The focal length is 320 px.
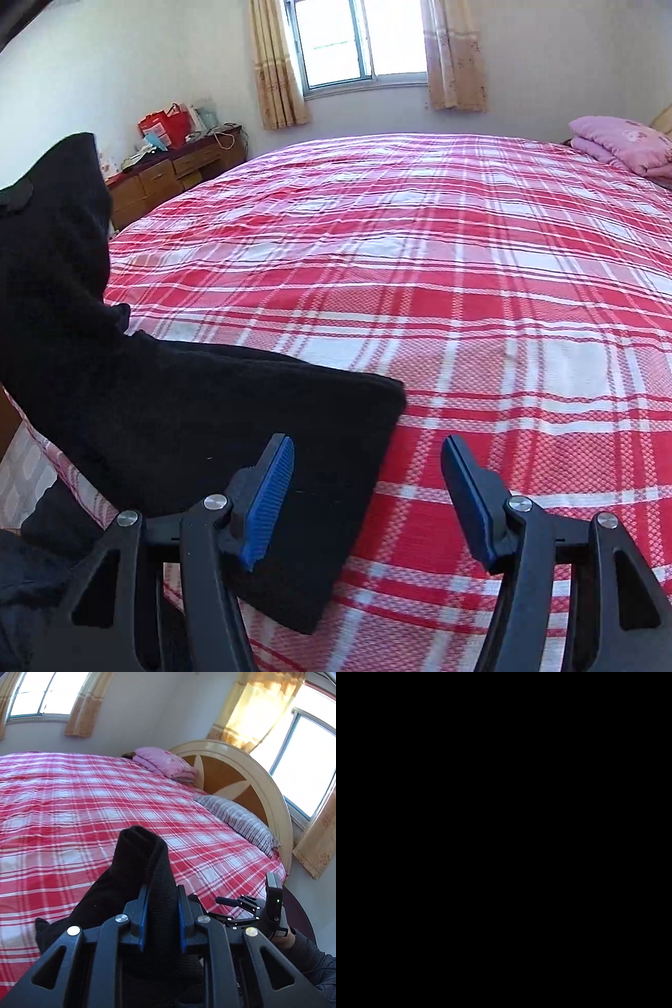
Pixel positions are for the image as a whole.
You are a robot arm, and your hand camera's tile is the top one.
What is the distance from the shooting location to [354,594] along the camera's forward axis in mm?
102

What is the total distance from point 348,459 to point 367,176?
591mm

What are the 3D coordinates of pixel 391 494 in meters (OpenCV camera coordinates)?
(0.026, 0.076, 0.137)

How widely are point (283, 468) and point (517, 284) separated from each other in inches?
9.07

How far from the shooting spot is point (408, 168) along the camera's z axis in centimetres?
59.6

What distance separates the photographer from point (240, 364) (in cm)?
20.5

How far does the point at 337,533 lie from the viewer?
12.0cm

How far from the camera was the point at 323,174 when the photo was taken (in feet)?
2.20

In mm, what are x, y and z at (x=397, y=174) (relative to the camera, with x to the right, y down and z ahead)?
(114, -323, 567)

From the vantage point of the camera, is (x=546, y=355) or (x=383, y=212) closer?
(x=546, y=355)

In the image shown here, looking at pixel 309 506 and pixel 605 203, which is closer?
pixel 309 506

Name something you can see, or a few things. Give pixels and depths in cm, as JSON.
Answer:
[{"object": "red bag", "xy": [165, 123], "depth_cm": 181.6}, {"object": "wooden desk", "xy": [176, 170], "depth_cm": 179.3}]

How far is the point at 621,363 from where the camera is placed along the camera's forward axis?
0.442ft

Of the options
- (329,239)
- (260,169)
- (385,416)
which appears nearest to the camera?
(385,416)

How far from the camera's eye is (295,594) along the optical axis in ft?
0.34

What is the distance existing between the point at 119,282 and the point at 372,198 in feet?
1.43

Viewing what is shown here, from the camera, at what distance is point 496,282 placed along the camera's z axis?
0.788 feet

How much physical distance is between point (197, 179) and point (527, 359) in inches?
104.16
